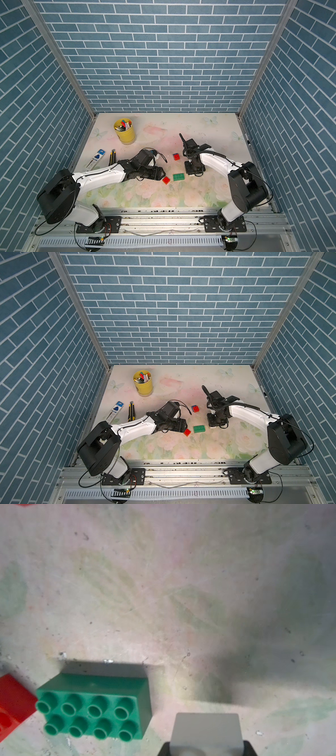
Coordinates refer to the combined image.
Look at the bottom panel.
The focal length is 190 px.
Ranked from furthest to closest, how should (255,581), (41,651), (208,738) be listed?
(41,651), (255,581), (208,738)

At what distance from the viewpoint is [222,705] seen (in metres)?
0.124

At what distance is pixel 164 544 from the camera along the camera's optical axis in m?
0.104

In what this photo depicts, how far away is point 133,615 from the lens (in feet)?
0.396

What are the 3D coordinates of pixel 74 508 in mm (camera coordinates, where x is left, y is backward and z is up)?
(47, -111, 58)

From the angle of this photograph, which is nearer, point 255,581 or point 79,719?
point 255,581

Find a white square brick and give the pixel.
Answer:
[206,725]

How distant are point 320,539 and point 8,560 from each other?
17.1 cm

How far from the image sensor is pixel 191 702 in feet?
0.424

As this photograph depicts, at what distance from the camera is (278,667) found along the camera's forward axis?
0.106 metres

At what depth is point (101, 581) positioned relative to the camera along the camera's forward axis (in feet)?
0.392

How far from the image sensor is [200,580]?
0.104m

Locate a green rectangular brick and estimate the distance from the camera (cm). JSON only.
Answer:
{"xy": [96, 708], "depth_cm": 12.3}

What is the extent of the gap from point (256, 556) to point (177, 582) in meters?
0.044

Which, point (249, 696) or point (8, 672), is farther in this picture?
point (8, 672)

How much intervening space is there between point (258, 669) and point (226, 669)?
0.064 ft

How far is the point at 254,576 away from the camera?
0.096 meters

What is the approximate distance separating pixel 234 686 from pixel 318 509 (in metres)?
0.099

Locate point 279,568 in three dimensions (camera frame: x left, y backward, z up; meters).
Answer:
(-0.058, -0.091, 0.029)
